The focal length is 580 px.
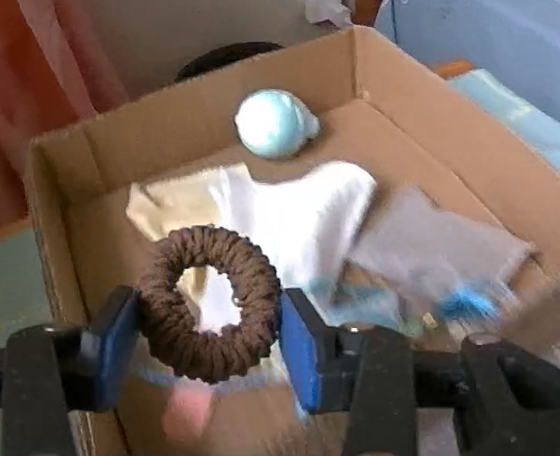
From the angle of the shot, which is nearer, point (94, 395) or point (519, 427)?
point (519, 427)

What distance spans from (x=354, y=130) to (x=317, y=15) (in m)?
0.885

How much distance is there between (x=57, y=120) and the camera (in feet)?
2.137

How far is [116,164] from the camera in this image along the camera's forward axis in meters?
0.382

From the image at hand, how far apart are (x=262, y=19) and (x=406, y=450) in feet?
3.955

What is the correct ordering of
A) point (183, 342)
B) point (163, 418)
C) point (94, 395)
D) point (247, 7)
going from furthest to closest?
point (247, 7) > point (163, 418) > point (183, 342) > point (94, 395)

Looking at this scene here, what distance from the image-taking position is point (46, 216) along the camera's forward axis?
0.312 metres

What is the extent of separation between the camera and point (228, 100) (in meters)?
0.394

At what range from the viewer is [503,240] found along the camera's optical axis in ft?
0.997

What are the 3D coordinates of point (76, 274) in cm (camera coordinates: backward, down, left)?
(-34.1, 3.0, 12.5)

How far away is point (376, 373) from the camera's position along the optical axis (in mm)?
91

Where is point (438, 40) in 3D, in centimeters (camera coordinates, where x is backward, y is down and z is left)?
(-97.0, -32.6, -29.1)

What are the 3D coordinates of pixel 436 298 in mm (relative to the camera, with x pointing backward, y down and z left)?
(-288, 37, -81)

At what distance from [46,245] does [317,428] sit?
6.66 inches

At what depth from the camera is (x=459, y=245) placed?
30.3 centimetres

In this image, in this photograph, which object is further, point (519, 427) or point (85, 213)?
point (85, 213)

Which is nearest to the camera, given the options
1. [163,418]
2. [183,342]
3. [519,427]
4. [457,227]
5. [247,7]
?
[519,427]

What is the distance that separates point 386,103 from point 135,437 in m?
0.288

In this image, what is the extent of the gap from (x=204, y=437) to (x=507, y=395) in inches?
8.34

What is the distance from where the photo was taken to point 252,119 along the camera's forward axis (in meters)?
0.376

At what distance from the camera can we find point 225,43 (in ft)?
3.836

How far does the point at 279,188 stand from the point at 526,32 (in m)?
0.631

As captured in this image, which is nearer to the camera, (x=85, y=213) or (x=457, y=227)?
(x=457, y=227)
